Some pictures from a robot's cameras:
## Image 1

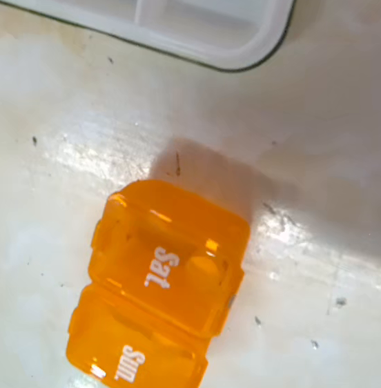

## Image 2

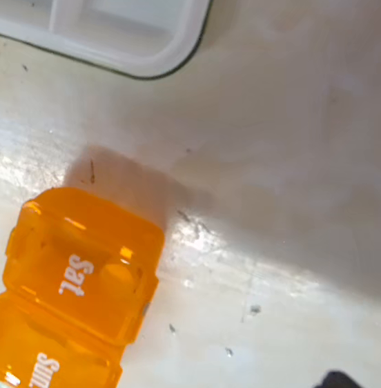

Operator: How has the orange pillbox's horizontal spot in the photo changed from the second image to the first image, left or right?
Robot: right
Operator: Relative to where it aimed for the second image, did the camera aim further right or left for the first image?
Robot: left
